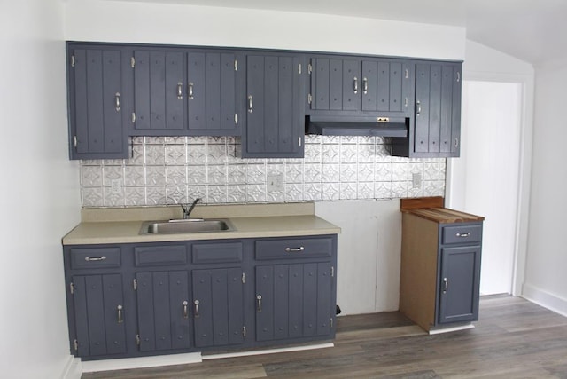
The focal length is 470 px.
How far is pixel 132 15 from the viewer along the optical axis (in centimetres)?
306

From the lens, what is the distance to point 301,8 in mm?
3193

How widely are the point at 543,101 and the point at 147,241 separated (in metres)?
3.52

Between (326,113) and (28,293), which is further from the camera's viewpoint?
(326,113)

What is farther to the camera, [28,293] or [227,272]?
[227,272]

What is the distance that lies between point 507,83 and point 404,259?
1857 mm

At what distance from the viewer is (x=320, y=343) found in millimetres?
3297

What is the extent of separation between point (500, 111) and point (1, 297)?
4.11 metres

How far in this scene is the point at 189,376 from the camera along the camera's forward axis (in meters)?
2.88

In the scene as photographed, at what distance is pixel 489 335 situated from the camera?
3480mm

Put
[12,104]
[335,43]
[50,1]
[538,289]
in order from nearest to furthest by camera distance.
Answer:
[12,104]
[50,1]
[335,43]
[538,289]

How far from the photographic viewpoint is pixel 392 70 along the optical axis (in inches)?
137

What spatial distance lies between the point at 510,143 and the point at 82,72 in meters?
3.59

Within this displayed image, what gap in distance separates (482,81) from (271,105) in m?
2.02

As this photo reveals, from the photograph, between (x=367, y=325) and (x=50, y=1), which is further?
(x=367, y=325)

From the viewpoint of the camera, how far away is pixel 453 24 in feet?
11.6

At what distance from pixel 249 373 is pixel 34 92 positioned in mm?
2007

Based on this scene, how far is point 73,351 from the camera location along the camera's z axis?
9.41 ft

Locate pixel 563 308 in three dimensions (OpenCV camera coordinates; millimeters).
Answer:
(2322, 983, 3908)

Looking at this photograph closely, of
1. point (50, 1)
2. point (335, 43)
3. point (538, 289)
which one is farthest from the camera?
point (538, 289)

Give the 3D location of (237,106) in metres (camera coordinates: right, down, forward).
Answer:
(-0.31, -0.57, 3.23)

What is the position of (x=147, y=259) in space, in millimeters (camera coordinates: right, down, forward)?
(-836, 430, 2900)

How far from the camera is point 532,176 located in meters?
4.25
